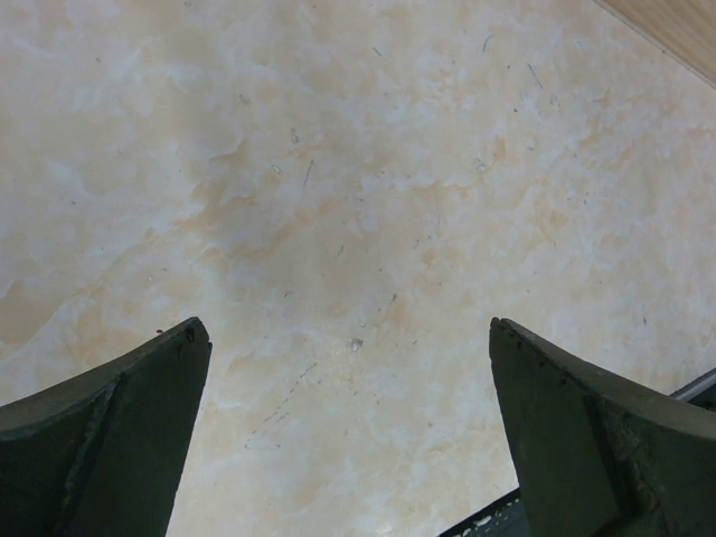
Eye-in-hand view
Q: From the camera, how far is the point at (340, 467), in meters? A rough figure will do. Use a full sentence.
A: In camera coordinates, the point at (340, 467) has a depth of 0.33 m.
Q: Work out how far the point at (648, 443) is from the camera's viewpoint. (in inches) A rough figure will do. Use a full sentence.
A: In camera coordinates, the point at (648, 443) has a depth of 3 in.
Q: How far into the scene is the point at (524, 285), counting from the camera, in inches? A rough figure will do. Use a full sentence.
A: The depth of the point at (524, 285) is 16 in.
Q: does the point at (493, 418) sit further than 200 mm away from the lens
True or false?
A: true
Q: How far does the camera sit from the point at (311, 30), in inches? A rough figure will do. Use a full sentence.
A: The point at (311, 30) is at a depth of 13 in.
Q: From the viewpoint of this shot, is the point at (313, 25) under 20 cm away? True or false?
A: false
